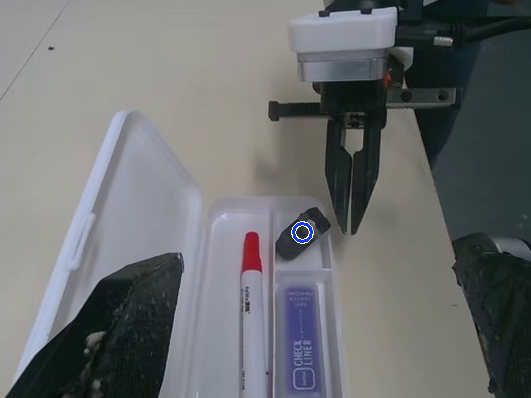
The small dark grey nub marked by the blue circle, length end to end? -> 0.041 m.
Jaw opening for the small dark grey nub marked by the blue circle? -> 0.019 m.
